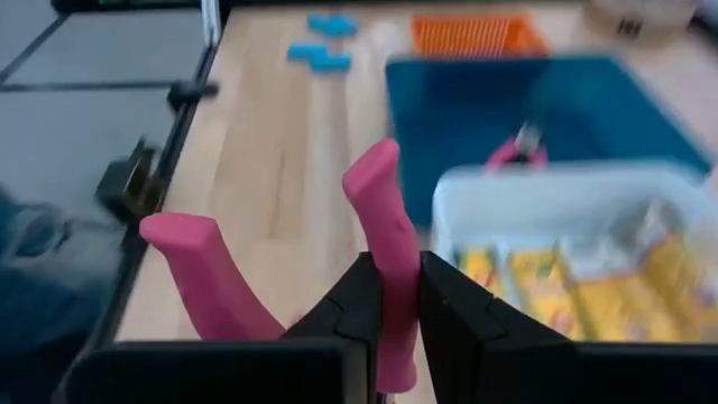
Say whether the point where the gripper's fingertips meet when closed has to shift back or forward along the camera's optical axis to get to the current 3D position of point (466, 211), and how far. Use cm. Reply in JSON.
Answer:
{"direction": "forward", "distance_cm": 16.8}

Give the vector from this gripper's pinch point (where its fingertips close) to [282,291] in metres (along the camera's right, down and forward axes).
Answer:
(-0.076, 0.054, 0.190)

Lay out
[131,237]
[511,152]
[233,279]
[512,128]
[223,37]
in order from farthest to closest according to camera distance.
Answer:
[223,37]
[512,128]
[511,152]
[131,237]
[233,279]

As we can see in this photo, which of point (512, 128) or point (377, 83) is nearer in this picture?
point (512, 128)

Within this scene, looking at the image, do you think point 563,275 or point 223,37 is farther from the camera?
point 223,37

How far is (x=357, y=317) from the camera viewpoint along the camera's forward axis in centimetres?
6.5

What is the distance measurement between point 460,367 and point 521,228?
0.844ft

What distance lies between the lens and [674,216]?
0.28 m

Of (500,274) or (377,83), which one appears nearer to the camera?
(500,274)

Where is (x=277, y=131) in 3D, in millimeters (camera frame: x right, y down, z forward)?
(-97, -84, 423)

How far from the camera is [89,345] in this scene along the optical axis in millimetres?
269

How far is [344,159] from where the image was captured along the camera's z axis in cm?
39.3

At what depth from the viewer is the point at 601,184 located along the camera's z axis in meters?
0.26

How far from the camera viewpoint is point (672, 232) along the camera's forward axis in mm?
266

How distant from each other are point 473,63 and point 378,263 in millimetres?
382

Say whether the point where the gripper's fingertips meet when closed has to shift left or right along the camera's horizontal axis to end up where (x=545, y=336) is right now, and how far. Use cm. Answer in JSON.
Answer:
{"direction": "right", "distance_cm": 2.0}

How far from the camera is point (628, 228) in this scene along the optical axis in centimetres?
29.4

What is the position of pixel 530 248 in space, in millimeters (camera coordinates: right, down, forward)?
(143, 38, 304)

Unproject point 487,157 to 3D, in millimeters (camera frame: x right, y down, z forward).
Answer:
(137, -50, 390)

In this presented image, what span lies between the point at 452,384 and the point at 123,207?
12.57 inches

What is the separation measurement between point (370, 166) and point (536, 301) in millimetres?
242

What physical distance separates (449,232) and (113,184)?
28.5cm

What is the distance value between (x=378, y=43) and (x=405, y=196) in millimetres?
303

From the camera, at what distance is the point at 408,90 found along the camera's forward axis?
418mm

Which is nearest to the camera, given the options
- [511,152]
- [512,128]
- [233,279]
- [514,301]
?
[233,279]

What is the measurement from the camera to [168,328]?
0.916 ft

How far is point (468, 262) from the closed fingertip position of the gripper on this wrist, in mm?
208
